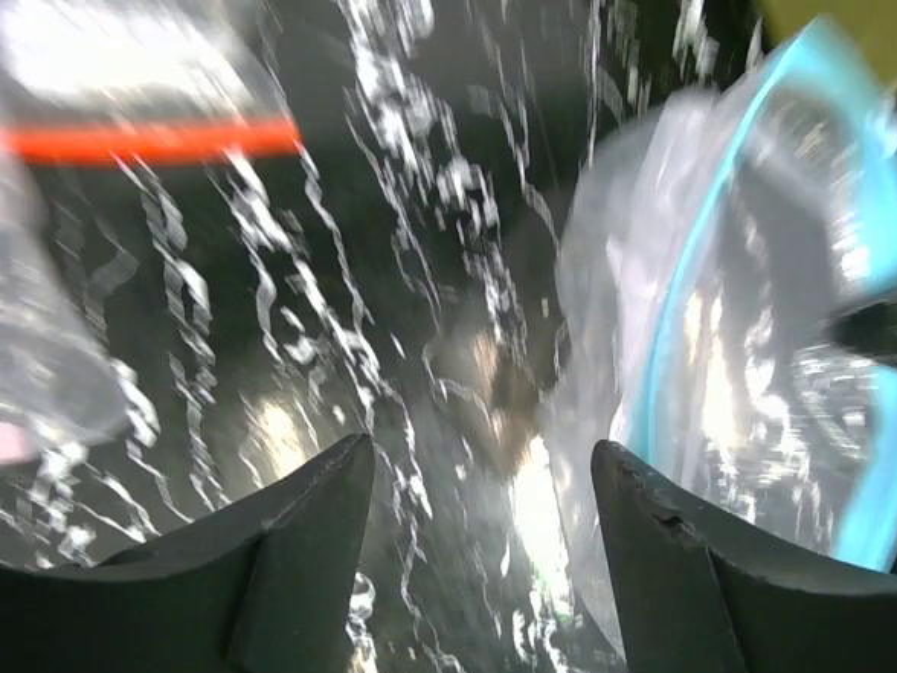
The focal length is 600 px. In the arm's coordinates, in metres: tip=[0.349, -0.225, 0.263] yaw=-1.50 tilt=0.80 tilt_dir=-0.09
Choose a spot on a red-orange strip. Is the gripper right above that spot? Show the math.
Red-orange strip: at (185, 144)
Going straight down, the gripper lands at: (423, 372)
Offset right in the picture ≈ -0.145 m
Offset up in the picture ≈ 0.141 m
Picture right, in the arm's axes = (cos(yaw), sin(yaw)) = (cos(-1.50), sin(-1.50)) = (0.071, -0.997)
Picture up, in the arm's axes = (-sin(yaw), cos(yaw)) = (0.997, 0.071)
Move = offset right × picture right + offset up × picture up = -0.145 × (0.071, -0.997) + 0.141 × (0.997, 0.071) = (0.130, 0.155) m
Target = tip + move = (0.349, -0.225) + (0.130, 0.155) = (0.479, -0.070) m
Distance to move = √(0.130² + 0.155²) = 0.202 m
Lined up (within 0.02 m)? 0.202 ≥ 0.02, so no
